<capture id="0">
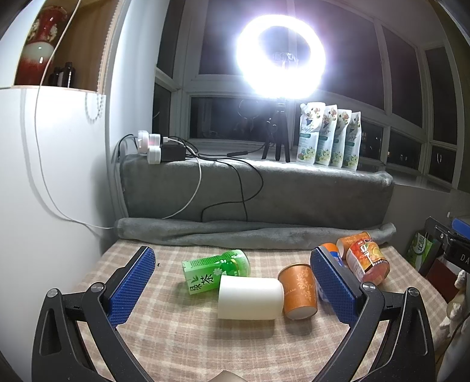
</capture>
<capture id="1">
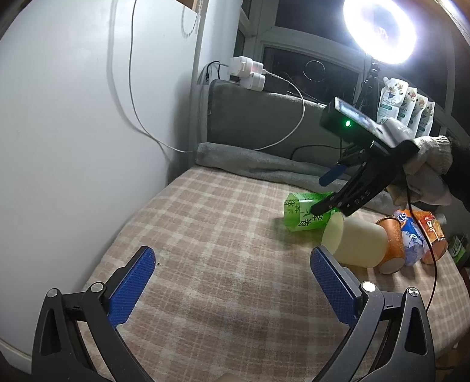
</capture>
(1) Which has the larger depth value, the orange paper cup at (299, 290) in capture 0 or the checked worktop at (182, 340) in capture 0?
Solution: the orange paper cup
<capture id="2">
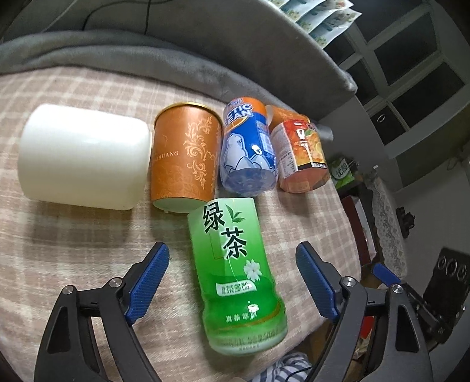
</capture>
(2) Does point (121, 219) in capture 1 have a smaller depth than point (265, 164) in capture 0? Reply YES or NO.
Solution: YES
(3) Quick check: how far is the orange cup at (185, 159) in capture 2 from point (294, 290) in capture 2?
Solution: 20.4 cm
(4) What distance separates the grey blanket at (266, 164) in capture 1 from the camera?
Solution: 41.4 cm
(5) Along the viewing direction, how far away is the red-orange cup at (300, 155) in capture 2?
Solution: 24.1 cm
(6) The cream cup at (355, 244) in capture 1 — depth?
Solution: 20.6 cm
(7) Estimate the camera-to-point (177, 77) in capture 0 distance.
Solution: 97.8 cm
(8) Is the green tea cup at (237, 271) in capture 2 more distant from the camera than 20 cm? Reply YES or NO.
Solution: NO
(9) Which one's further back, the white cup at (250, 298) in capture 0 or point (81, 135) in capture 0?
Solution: point (81, 135) in capture 0
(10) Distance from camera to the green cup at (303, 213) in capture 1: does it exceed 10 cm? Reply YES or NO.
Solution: YES
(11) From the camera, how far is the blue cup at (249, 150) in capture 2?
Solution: 18.2 cm
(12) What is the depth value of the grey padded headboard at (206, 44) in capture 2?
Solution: 23.6 cm
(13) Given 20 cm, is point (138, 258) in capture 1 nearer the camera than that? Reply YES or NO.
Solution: YES
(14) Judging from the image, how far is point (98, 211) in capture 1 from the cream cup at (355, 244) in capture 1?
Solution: 37.7 cm
